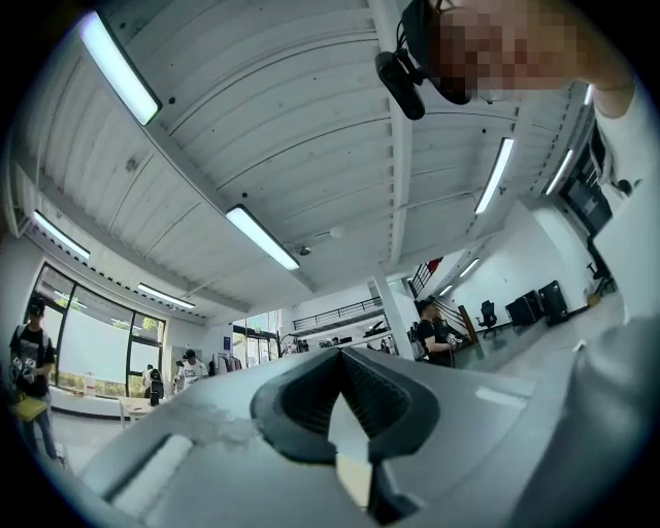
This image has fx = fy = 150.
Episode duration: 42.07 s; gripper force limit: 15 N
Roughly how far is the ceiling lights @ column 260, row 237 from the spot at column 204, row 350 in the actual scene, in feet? The actual distance between the ceiling lights @ column 260, row 237 and the spot at column 204, row 350 is close to 10.9 feet.
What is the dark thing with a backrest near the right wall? It is an office chair.
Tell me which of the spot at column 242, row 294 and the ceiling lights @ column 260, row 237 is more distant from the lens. Between the spot at column 242, row 294 and the ceiling lights @ column 260, row 237, the more distant from the lens is the spot at column 242, row 294.
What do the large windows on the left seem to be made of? They seem to be made of glass panes set in dark frames.
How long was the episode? 42.07 s
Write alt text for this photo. A fisheye view past a dark gripper shows a bright, white-walled room with several people in it.
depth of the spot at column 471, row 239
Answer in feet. Along the camera's viewing axis, the spot at column 471, row 239 is 7.5 feet out.
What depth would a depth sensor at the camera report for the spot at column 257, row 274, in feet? In camera coordinates, the spot at column 257, row 274 has a depth of 7.0 feet.
